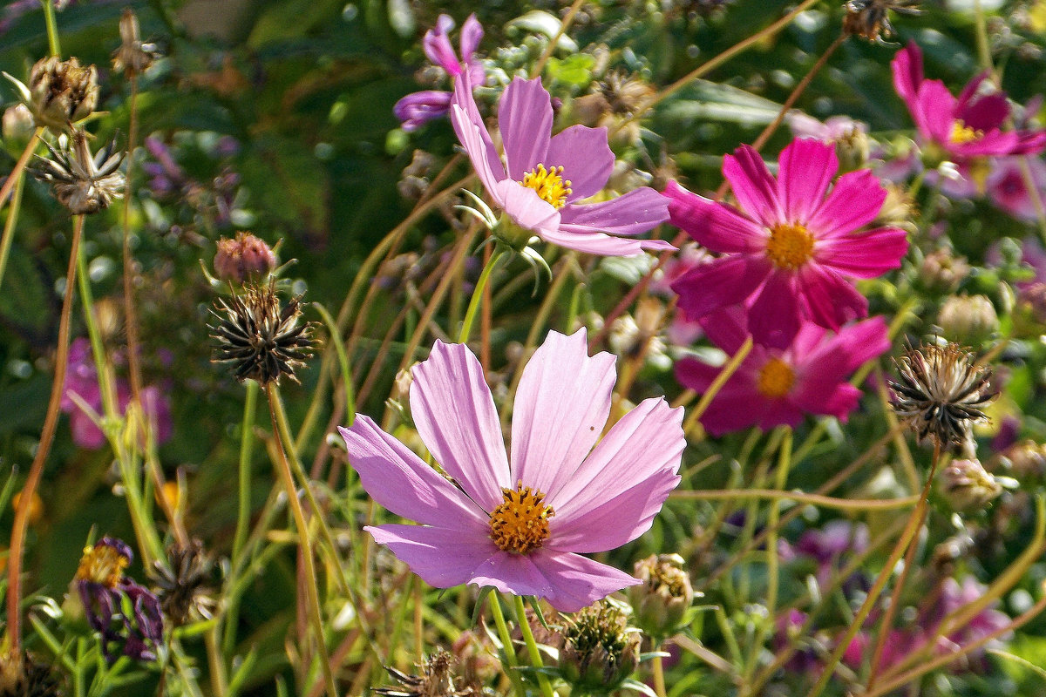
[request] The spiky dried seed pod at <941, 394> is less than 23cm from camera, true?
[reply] No
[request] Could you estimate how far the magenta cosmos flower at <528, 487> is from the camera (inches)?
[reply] Approximately 13.2in
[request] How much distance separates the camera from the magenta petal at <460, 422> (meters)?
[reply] Approximately 0.321m
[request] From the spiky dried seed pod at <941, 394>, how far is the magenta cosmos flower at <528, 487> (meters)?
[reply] Approximately 0.092m
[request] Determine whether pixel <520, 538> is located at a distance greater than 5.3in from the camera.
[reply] Yes
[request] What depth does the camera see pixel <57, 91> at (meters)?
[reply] Approximately 0.328m
